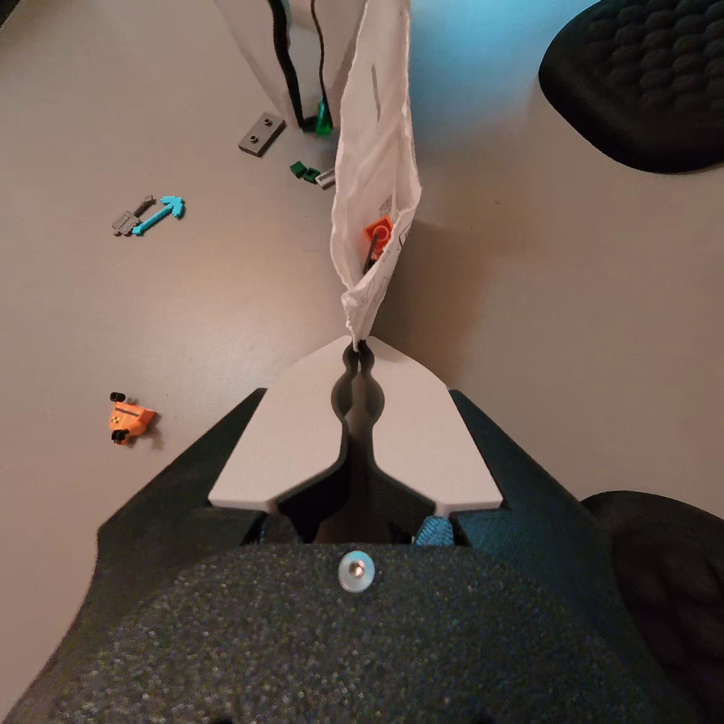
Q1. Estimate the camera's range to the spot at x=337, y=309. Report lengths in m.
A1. 0.163 m

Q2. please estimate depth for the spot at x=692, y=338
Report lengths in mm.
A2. 145 mm

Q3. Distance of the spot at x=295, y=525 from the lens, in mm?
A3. 68 mm

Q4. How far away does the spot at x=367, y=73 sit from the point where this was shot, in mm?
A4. 86 mm

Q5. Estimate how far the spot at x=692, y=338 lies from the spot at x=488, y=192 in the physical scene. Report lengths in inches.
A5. 4.9 in

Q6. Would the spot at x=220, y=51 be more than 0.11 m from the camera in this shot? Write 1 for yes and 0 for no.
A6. 1

